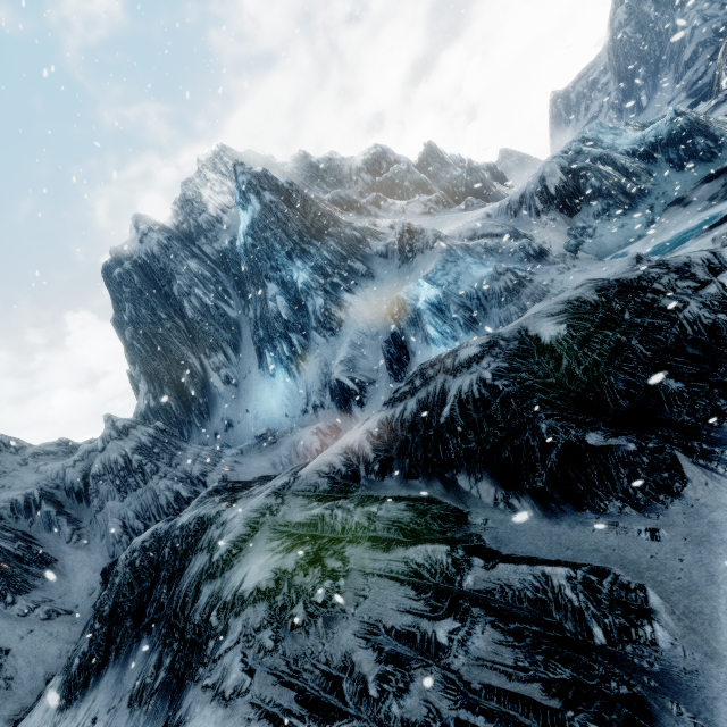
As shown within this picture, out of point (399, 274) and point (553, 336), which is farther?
point (399, 274)

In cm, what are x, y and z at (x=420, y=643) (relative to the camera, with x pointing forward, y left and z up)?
(335, -53, -258)

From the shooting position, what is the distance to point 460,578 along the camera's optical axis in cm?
382

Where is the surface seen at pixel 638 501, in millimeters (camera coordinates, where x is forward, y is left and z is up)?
(3916, -2968, -1487)

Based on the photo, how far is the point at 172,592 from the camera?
23.7 feet

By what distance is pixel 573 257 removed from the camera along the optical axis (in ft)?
53.0

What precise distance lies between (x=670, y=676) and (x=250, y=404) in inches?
985

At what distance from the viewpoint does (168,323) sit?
31.0 meters

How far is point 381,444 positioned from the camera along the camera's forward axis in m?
6.74

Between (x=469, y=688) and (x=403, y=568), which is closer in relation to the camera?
(x=469, y=688)

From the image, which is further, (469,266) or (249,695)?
(469,266)

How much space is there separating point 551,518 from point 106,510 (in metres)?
17.1

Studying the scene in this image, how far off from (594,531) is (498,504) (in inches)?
43.1

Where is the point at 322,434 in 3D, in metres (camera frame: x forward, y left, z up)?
(17.30, 1.97, -3.38)

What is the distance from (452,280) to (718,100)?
34.8 meters

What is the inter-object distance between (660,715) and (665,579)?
102 cm

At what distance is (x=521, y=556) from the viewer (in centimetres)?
393

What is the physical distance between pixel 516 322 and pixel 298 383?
1809cm

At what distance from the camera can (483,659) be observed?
3.08m

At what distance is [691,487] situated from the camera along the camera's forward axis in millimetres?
3785

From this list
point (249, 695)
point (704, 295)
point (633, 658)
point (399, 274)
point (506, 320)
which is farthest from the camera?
point (399, 274)

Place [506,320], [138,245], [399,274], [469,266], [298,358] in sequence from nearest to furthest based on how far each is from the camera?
[506,320] → [469,266] → [399,274] → [298,358] → [138,245]

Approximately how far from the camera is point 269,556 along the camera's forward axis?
5.25 meters
